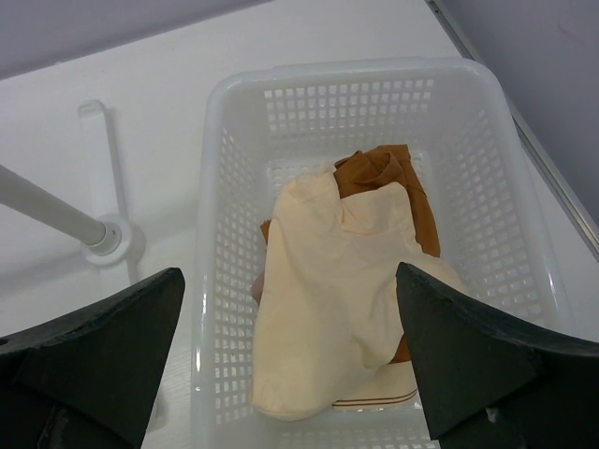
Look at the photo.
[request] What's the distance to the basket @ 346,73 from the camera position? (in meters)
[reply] It's roughly 0.340 meters from the lens.
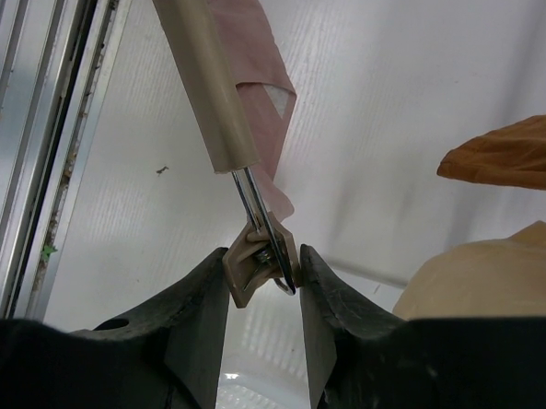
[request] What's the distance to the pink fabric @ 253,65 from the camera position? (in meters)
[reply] It's roughly 0.357 meters from the lens.
